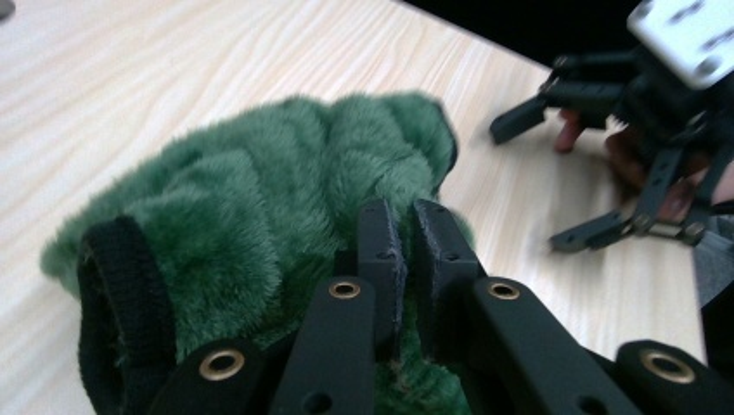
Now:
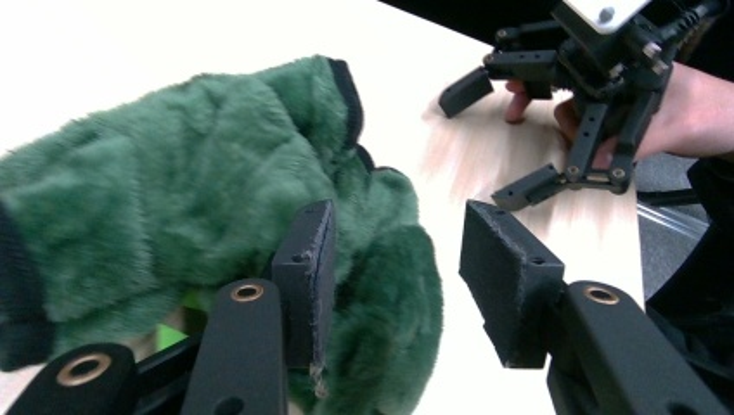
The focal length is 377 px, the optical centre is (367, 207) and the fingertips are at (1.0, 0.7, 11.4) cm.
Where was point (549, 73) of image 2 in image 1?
[612, 108]
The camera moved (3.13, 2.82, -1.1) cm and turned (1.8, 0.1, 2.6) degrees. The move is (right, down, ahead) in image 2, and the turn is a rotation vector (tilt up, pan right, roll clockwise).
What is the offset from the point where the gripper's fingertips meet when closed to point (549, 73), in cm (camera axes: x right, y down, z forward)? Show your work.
Match in image 1: (612, 108)
Lens distortion: small
Without the rotation = (612, 108) rotated by (-1.8, -0.1, -2.6) degrees = (605, 110)
Shift in x = 605 - 549 = 56 px
Pixels from centre = 605 - 367 = 238 px
Depth = (focal length · move right - pixels from centre · move ahead) / shift = (377 · 3.13 - 238 · (-1.1)) / 56 = (1180.01 - (-261.8)) / 56 = 1441.81 / 56 = 25.7 cm
Right of the camera ≈ 12.5 cm
Down from the camera ≈ -9.3 cm
Offset = (right, down, depth) - fingertips = (12.5, -9.3, 25.7) - (1.0, 0.7, 11.4) = (11.5, -10.0, 14.3) cm
Would closing now pinch that exact spot? no
